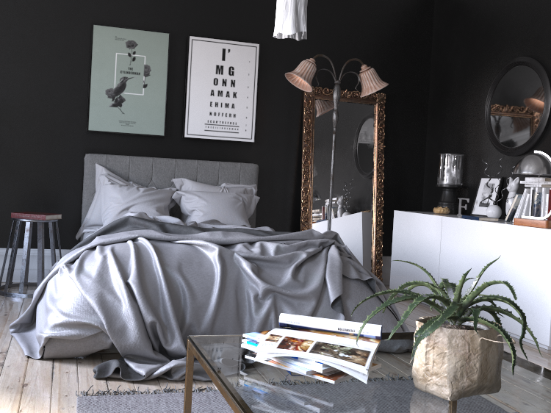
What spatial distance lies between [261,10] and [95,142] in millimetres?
2266

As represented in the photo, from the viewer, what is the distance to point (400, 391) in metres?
1.82

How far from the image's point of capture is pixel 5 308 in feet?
16.8

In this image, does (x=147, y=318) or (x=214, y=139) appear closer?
(x=147, y=318)

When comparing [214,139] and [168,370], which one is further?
[214,139]

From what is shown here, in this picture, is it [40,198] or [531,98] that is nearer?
[531,98]

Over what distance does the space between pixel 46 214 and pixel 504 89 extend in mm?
4457

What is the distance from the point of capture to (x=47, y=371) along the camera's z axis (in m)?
3.60

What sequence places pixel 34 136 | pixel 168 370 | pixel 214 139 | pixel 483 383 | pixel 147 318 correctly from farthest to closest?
pixel 214 139 > pixel 34 136 > pixel 147 318 > pixel 168 370 > pixel 483 383

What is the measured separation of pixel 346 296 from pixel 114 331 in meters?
1.53

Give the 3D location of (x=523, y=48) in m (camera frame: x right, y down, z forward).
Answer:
(2.31, -1.48, 6.13)

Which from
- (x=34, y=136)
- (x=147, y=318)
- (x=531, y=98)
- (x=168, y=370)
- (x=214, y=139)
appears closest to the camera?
(x=168, y=370)

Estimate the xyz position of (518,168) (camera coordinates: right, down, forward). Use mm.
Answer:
(1872, -293, 5080)

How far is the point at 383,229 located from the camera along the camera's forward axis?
7.58 meters

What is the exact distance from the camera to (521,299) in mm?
5061

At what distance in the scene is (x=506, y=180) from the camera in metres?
5.88

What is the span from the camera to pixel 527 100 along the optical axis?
5997 mm

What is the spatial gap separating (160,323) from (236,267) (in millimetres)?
652

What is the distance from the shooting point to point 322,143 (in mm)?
7198

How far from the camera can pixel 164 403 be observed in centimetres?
320

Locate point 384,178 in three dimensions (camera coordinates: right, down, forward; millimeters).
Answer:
(1256, -319, 7546)

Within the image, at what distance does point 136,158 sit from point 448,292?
505 centimetres

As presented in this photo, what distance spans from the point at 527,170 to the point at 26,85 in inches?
182
